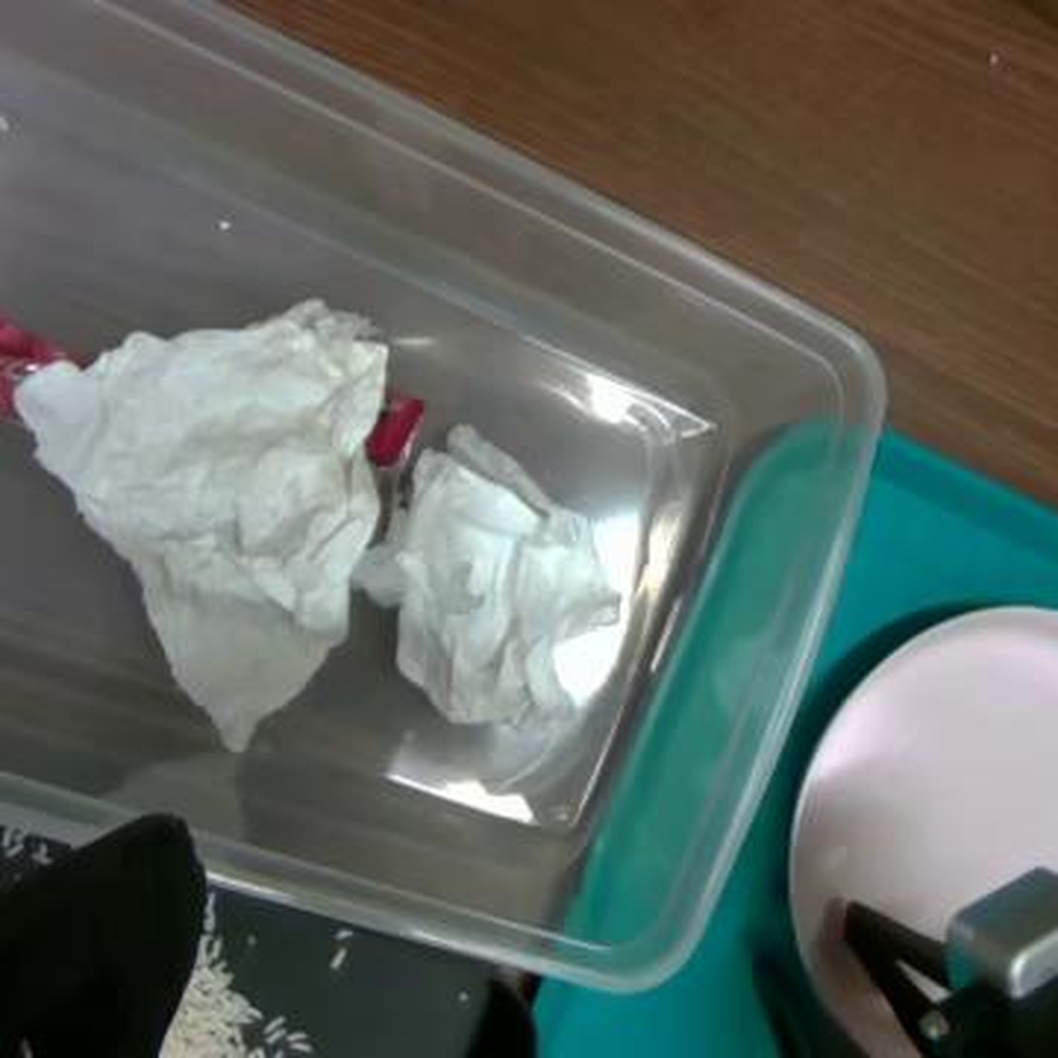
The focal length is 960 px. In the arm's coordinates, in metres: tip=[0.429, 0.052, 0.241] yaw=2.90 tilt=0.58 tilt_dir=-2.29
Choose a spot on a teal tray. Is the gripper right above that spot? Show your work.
Teal tray: at (962, 548)
Where the gripper would land: (458, 673)
Gap right in the picture ≈ 0.204 m
Gap up in the picture ≈ 0.043 m
Picture right, in the arm's axes = (cos(yaw), sin(yaw)) = (cos(2.90), sin(2.90)) = (-0.971, 0.239)
Picture up, in the arm's axes = (-sin(yaw), cos(yaw)) = (-0.239, -0.971)
Move = gap right × picture right + gap up × picture up = 0.204 × (-0.971, 0.239) + 0.043 × (-0.239, -0.971) = (-0.208, 0.007) m
Goal = tip + move = (0.429, 0.052) + (-0.208, 0.007) = (0.221, 0.059) m
Length of the move = √((-0.208)² + 0.007²) = 0.208 m
Lined up (within 0.02 m)? 0.208 ≥ 0.02, so no
